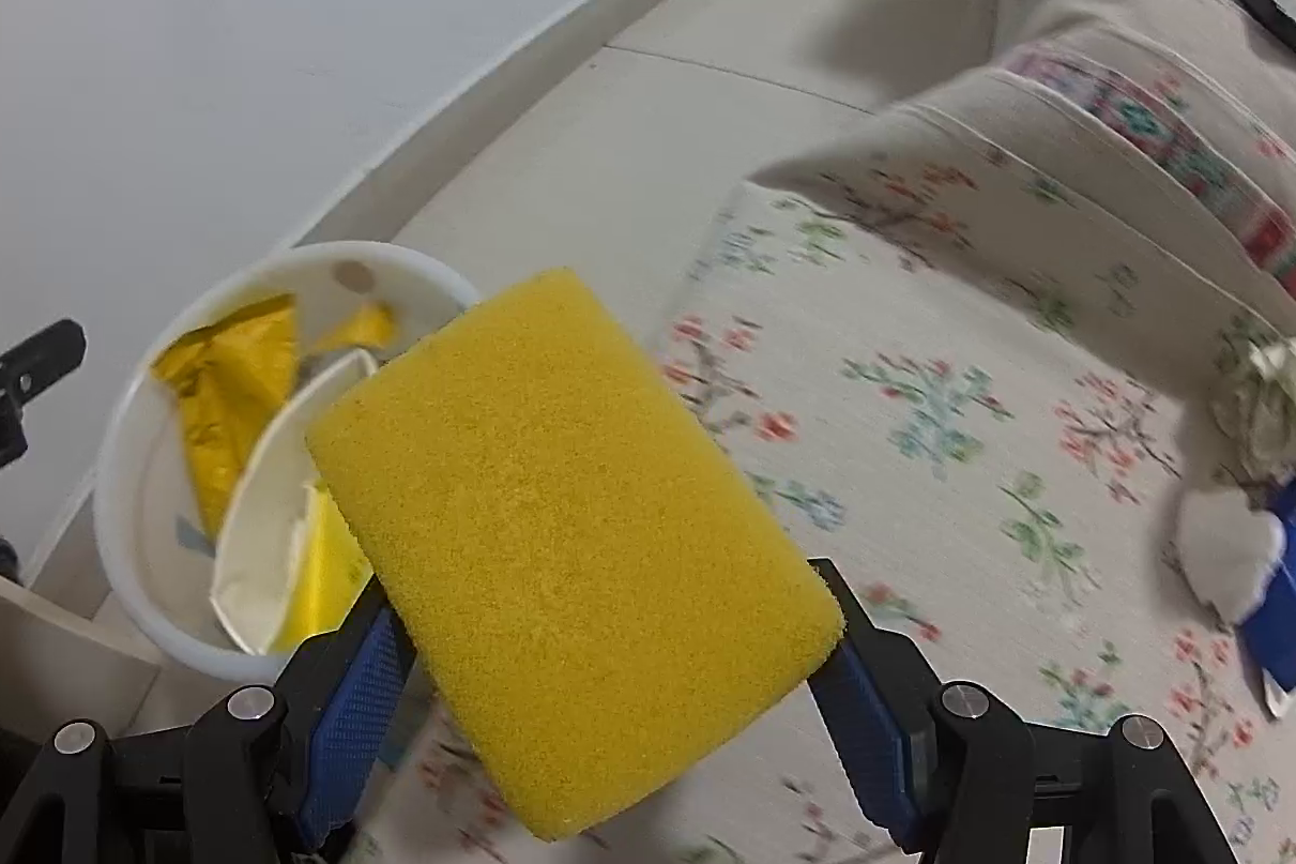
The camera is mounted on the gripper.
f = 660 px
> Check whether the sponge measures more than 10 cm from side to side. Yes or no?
no
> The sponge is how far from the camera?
9.1 cm
